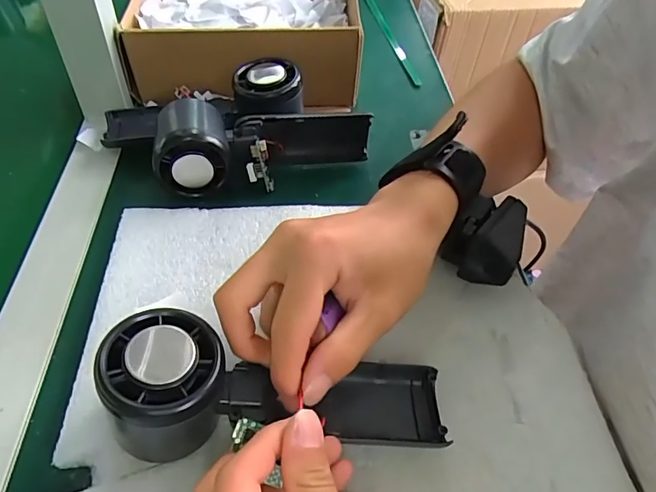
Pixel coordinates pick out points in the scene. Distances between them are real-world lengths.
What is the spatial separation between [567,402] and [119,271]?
271 mm

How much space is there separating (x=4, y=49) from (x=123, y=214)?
47.5 cm

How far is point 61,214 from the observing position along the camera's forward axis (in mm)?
340

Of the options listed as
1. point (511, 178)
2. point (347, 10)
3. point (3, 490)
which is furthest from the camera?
point (347, 10)

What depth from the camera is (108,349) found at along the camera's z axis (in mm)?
203

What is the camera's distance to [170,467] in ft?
0.728

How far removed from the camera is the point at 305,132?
1.200ft

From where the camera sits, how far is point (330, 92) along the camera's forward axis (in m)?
0.434

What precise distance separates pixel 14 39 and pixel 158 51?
0.376 m

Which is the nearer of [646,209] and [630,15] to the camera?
[630,15]

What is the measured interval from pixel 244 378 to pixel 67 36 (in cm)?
30.9

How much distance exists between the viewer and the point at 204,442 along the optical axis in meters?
0.233

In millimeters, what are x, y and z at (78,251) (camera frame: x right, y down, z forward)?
(-177, 4, 326)

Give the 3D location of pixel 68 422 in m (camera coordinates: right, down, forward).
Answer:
(-0.133, 0.090, 0.231)

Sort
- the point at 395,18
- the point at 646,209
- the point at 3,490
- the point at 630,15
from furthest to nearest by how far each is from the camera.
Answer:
the point at 395,18
the point at 646,209
the point at 630,15
the point at 3,490

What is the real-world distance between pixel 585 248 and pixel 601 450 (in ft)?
0.476

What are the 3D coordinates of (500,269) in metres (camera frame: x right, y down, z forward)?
(0.098, 0.014, 0.283)

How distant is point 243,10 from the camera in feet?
1.405

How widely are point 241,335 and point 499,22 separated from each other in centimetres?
76.3

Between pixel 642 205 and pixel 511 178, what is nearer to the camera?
pixel 642 205

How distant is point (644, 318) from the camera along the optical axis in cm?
24.7

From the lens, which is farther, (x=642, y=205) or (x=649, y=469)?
(x=642, y=205)

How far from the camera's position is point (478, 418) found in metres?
0.254
